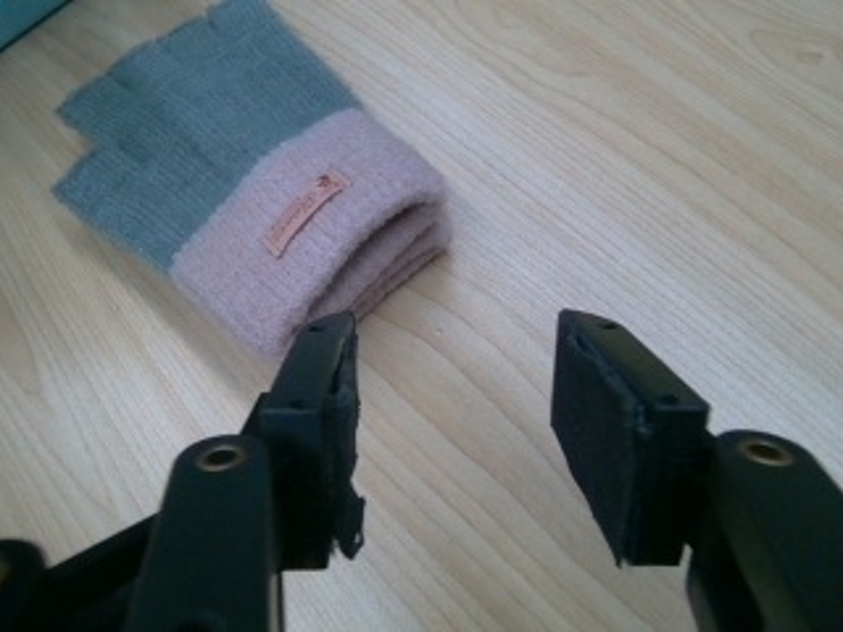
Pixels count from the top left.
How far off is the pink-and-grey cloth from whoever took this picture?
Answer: 0.187 metres
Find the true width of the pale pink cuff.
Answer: 0.078 metres
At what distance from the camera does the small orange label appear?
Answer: 0.173 metres
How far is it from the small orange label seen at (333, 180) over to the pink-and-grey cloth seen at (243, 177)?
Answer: 0.035 metres
